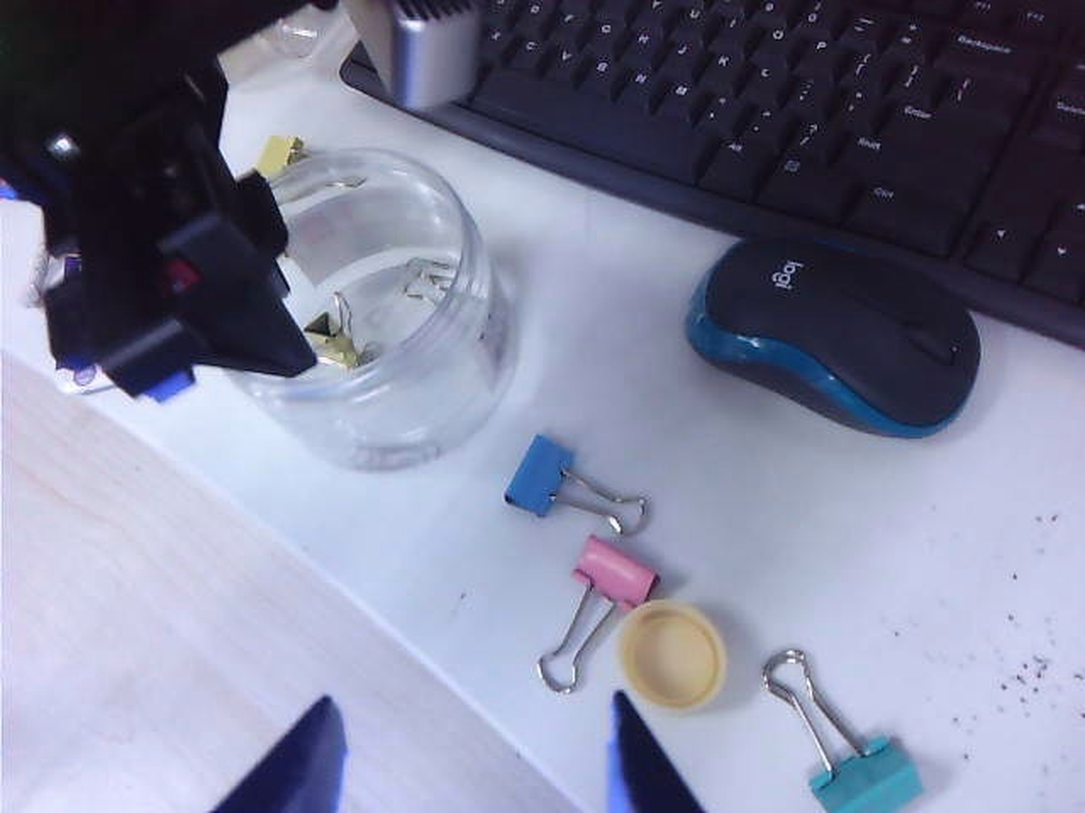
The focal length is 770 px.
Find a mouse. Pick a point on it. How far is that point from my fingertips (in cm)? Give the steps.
Where the fingertips would meet: pixel (480, 703), depth ≈ 9.6 cm
Mouse: pixel (834, 332), depth ≈ 24.9 cm
Ahead = object depth - fingertip depth = 24.9 - 9.6 = 15.3 cm
Right of the fingertips ≈ 10.0 cm
Down from the fingertips ≈ -6.0 cm
Straight-line distance = sqrt(ahead^2 + right^2 + down^2) = sqrt(15.3^2 + 10.0^2 + (-6.0)^2) = 19.2 cm
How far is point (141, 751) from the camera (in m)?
0.32
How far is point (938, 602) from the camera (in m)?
0.24
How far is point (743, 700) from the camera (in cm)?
23.5
